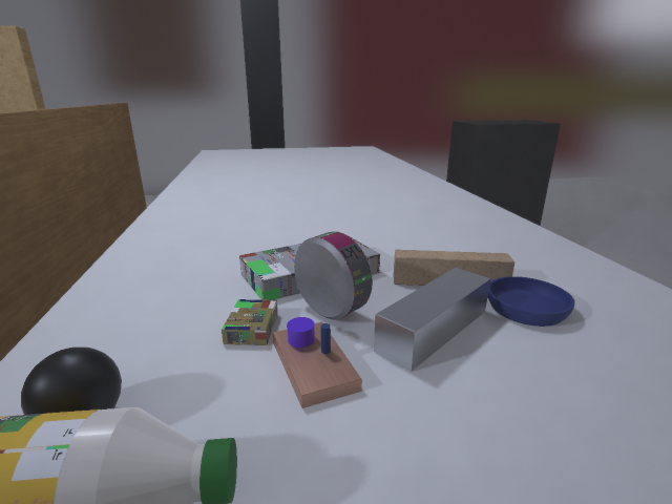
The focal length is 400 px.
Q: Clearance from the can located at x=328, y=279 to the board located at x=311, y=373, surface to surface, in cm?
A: 1.6
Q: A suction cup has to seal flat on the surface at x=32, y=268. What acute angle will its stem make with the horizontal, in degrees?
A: 0
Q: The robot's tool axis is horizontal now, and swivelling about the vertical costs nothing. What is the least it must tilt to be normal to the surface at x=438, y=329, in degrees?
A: 0
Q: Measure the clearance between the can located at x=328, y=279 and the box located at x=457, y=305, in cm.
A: 3.4
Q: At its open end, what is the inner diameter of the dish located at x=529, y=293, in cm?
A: 7.8
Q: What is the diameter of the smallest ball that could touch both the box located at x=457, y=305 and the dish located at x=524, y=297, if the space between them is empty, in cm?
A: 0.6
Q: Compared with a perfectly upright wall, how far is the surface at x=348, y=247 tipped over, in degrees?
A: 59
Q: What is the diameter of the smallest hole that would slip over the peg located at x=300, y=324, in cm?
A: 2.4
